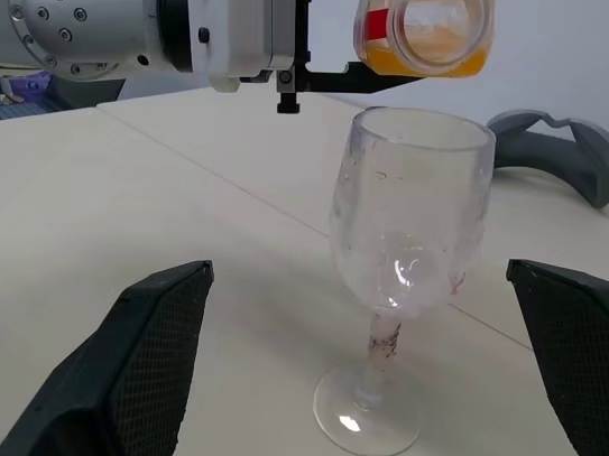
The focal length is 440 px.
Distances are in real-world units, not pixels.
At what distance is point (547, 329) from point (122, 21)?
21.3 centimetres

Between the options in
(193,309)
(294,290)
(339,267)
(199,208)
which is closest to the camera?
(193,309)

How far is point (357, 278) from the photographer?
197mm

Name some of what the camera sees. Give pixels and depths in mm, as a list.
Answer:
- uncapped bottle (422, 26): 178 mm

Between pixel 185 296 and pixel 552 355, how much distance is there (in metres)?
0.072

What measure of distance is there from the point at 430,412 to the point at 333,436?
0.061m

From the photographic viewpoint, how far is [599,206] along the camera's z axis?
1.653 ft

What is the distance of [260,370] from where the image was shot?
0.899ft

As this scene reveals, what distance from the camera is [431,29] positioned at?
0.584 ft

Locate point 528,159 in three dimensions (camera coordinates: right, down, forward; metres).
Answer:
(0.288, -0.088, 0.555)

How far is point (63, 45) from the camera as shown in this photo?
0.694 ft

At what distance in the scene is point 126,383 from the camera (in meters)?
0.061

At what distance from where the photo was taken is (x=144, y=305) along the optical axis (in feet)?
0.238

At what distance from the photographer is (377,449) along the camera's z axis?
233 mm

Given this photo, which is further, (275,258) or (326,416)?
(275,258)

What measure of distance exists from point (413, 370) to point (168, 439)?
23.5 cm

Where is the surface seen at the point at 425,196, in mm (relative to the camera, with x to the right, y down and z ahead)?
(47, -12, 169)

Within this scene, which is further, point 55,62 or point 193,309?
point 55,62
